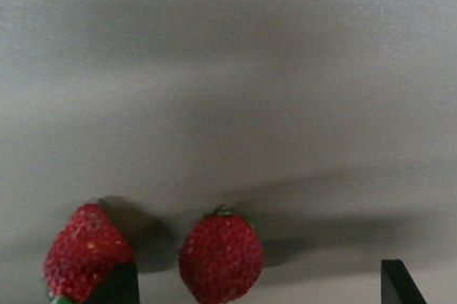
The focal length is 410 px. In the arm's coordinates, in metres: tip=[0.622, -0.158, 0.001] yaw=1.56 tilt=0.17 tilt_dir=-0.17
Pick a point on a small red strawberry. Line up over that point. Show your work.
Small red strawberry: pixel (222, 253)
Going straight down, the gripper lands at: (260, 269)
Error right in the image: about -0.014 m
Error up in the image: about 0.012 m
Image right, in the arm's axes = (cos(yaw), sin(yaw)) = (cos(1.56), sin(1.56)) = (0.011, 1.000)
Image up, in the arm's axes = (-sin(yaw), cos(yaw)) = (-1.000, 0.011)
Move = error right * image right + error up * image up = -0.014 * (0.011, 1.000) + 0.012 * (-1.000, 0.011) = (-0.012, -0.014) m
Target = tip + move = (0.622, -0.158) + (-0.012, -0.014) = (0.610, -0.172) m
Distance to move = sqrt((-0.012)^2 + (-0.014)^2) = 0.018 m
Already lined up (within 0.02 m)? 0.018 < 0.02, so yes
